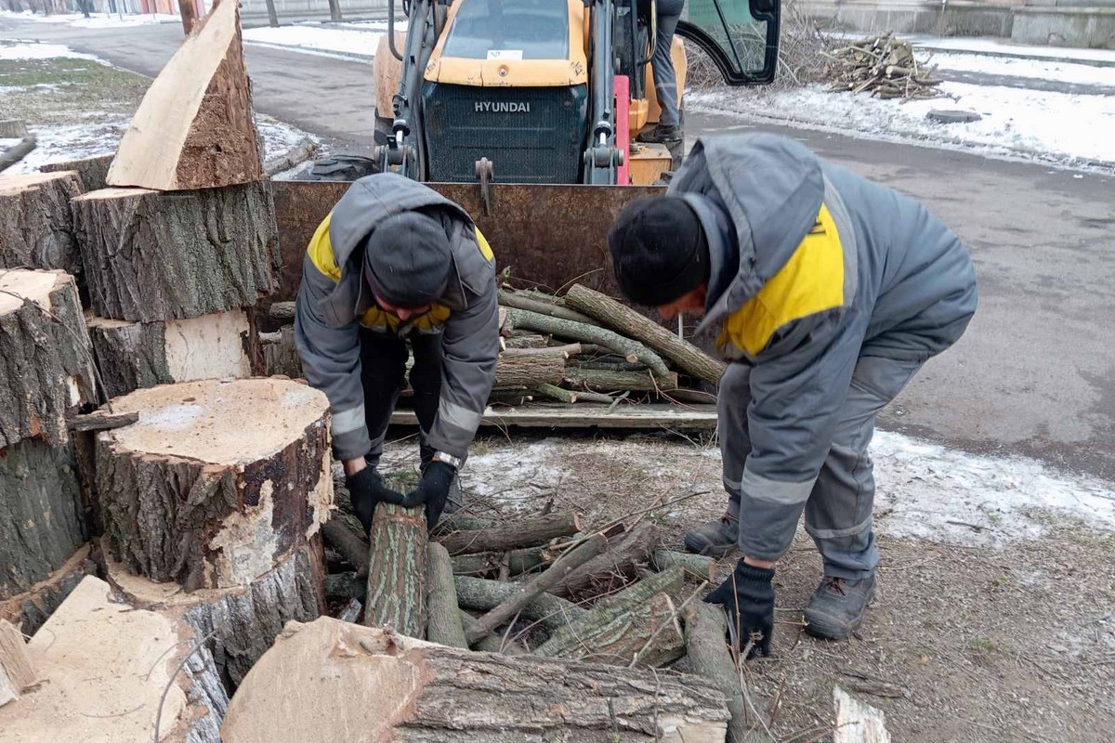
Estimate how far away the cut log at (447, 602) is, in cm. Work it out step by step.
Edge pixels: (430, 541), (451, 647)
Actual span ≈ 33.5 cm
Span in the image = √((451 − 430)² + (647 − 541)²) = 108 px
Focal length ≈ 870 px
Depth = focal length × actual span ÷ span in the image = 870 × 33.5 ÷ 108 = 269.9 cm
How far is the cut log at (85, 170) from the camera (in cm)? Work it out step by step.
Edge pixels: (38, 169), (113, 157)
Actual span ≈ 31.0 cm
Span in the image = √((113 − 38)² + (169 − 157)²) = 76 px
Depth = focal length × actual span ÷ span in the image = 870 × 31.0 ÷ 76 = 354.9 cm
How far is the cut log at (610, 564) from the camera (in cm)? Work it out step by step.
Edge pixels: (558, 596), (658, 529)
Actual span ≈ 42.6 cm
Span in the image = √((658 − 558)² + (596 − 529)²) = 120 px
Depth = focal length × actual span ÷ span in the image = 870 × 42.6 ÷ 120 = 308.9 cm
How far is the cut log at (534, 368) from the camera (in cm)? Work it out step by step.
Edge pixels: (495, 373), (564, 371)
Actual span ≈ 34.7 cm
Span in the image = √((564 − 495)² + (373 − 371)²) = 69 px
Depth = focal length × actual span ÷ span in the image = 870 × 34.7 ÷ 69 = 437.5 cm
